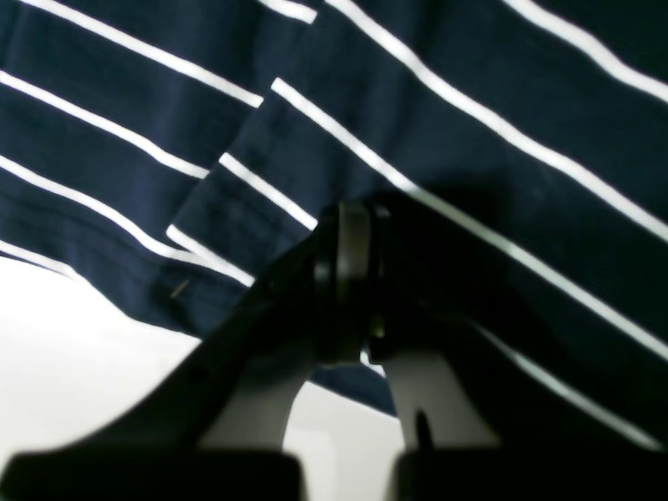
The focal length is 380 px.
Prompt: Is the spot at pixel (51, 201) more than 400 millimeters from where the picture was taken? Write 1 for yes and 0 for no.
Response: 0

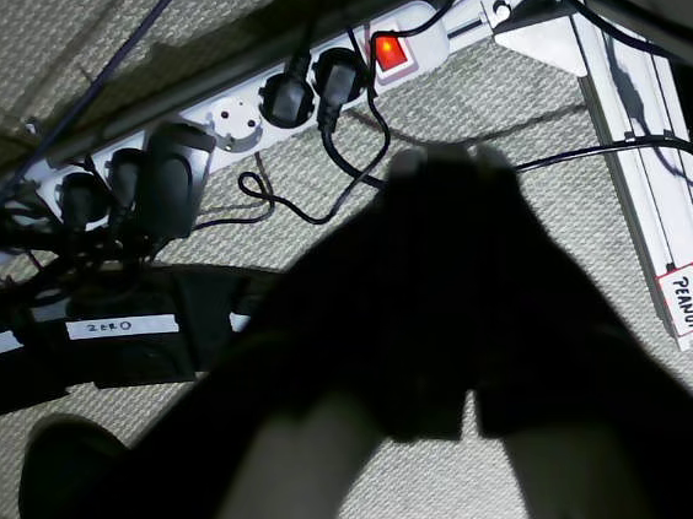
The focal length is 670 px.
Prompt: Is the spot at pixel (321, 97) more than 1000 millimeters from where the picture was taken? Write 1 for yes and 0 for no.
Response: 0

